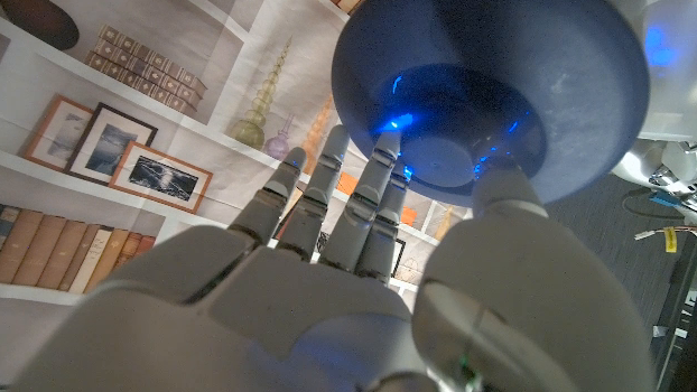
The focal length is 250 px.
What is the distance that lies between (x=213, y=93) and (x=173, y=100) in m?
0.059

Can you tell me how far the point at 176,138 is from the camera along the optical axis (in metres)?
0.414

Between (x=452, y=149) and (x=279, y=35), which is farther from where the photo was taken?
(x=279, y=35)

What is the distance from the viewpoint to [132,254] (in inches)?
15.95

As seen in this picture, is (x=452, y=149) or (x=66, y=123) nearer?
(x=452, y=149)

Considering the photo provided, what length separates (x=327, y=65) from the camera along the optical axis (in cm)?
51.9

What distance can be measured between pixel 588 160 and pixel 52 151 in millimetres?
563

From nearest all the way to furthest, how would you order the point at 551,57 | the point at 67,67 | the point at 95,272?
1. the point at 551,57
2. the point at 67,67
3. the point at 95,272

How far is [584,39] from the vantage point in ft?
0.265

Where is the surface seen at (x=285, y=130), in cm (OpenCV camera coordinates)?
(-12.3, -11.7, 49.4)

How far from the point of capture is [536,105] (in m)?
0.099

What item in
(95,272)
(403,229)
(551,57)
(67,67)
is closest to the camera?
(551,57)

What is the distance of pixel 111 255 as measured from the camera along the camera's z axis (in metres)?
0.392

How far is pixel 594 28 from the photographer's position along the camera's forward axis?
0.257ft

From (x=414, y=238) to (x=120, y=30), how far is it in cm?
68.1

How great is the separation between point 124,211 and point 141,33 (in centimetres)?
24.6

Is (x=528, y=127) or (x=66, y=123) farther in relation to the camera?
(x=66, y=123)

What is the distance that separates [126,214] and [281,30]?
0.387 metres

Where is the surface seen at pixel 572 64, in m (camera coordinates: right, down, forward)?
(0.076, -0.042, 0.086)

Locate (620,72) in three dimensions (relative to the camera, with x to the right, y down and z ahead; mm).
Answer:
(90, -38, 83)

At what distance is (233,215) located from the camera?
46.8 cm

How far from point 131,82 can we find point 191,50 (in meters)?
0.095

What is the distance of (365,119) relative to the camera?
13.9 cm
